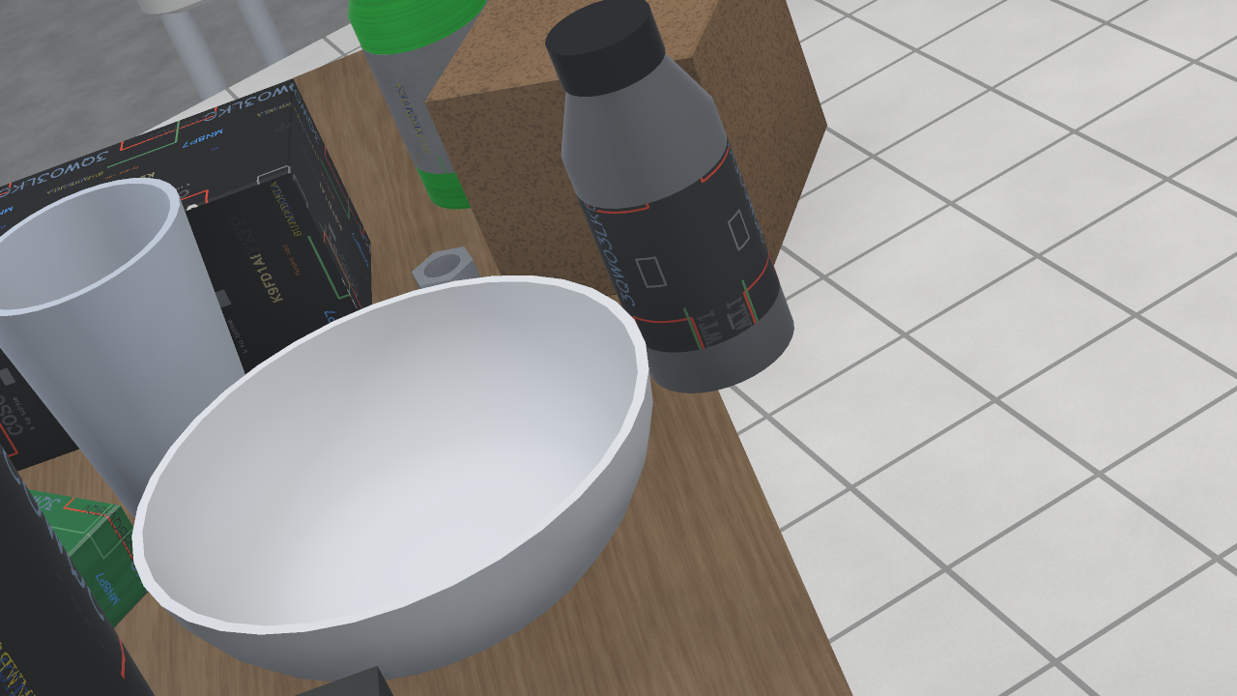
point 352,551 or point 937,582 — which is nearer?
point 937,582

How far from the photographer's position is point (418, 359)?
0.659 meters

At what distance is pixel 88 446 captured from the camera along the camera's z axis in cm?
67.4

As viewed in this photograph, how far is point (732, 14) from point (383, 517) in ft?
0.600

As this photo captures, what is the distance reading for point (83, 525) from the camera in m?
0.651

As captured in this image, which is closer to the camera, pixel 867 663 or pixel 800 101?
pixel 867 663

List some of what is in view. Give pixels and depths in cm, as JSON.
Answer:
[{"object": "cup", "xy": [118, 329], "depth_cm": 64.4}, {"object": "bowl", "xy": [403, 479], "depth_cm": 65.4}]

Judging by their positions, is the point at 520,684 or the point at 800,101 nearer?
the point at 520,684

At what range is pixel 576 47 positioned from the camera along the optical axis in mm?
606

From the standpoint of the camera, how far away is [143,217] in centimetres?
68.9

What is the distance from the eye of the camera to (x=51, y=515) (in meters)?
0.661

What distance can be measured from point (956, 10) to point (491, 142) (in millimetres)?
195

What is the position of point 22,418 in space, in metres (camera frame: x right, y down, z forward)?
(-0.193, 0.023, 0.739)

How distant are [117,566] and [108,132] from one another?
8.094ft

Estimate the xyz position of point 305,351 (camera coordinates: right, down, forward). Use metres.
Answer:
(-0.090, 0.001, 0.654)

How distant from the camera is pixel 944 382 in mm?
619

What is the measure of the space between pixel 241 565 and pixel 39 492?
8.6 centimetres

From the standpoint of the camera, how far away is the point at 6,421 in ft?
2.424
